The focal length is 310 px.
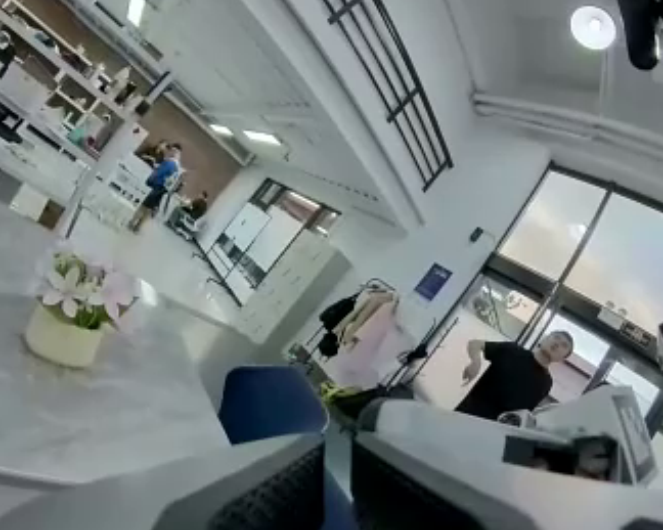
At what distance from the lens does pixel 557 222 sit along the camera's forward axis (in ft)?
9.95

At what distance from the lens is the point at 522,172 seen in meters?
3.41

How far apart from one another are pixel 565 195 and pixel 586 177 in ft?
1.29

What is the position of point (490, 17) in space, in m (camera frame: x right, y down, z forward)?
(1.994, -3.202, 3.134)

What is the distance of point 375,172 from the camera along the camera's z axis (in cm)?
333.3

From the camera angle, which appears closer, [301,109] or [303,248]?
[301,109]

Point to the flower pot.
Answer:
(74,320)

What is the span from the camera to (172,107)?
5.20m

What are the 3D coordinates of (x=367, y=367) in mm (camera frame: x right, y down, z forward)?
(362, 1038, 3021)

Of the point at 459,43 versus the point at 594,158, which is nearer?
the point at 594,158

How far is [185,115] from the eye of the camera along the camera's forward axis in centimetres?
530.8

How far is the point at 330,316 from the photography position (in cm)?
344.2

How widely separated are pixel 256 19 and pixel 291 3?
30.9cm

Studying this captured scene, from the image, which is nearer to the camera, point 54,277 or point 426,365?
point 54,277

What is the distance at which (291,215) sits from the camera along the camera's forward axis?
17.039ft

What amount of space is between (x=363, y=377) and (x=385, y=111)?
2.92m

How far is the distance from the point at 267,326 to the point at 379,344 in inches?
62.20

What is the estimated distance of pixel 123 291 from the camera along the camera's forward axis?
1.395 ft
